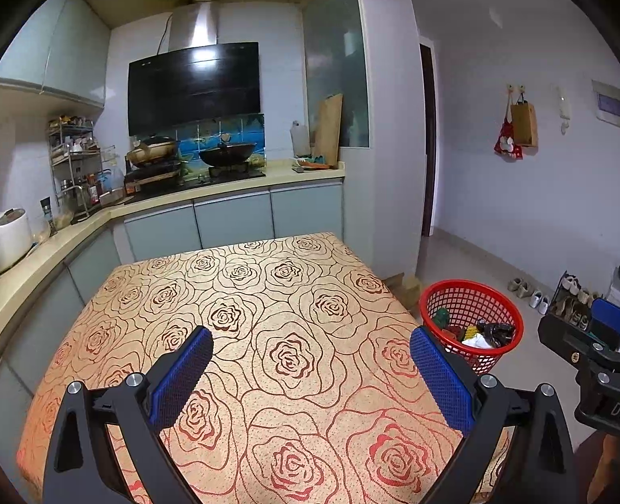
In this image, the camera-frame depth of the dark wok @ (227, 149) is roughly 108.2 cm.
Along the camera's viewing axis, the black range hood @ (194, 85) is 111.1 cm out.
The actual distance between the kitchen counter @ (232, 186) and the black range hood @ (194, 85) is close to 78.7 cm.
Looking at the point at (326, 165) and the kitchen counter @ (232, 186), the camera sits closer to the kitchen counter @ (232, 186).
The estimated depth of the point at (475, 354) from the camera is 26.9 cm.
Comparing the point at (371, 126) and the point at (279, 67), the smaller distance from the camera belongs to the point at (371, 126).
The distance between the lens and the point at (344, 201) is 127.0 cm.
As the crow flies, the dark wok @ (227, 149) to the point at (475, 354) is 121.4 cm.
